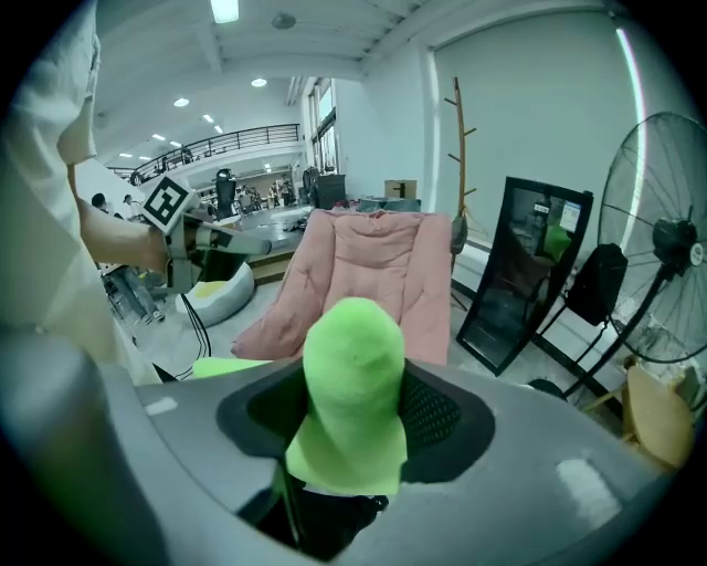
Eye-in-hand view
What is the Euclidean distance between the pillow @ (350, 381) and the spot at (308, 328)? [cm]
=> 60.9 cm.
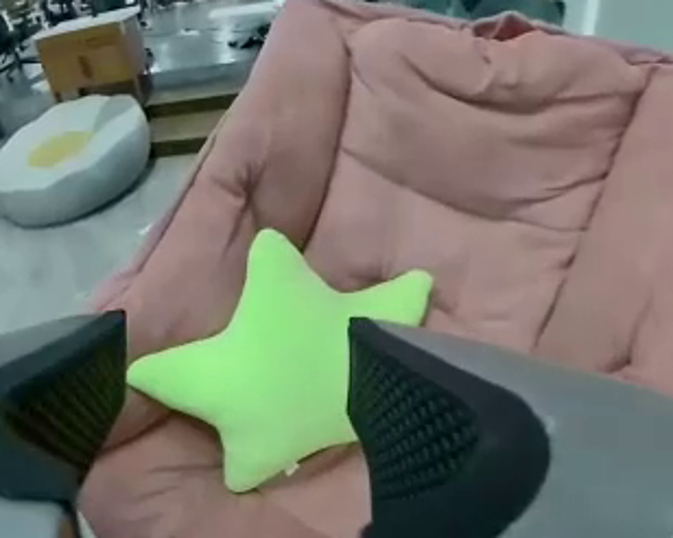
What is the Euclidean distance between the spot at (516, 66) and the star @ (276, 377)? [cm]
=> 43.2 cm.
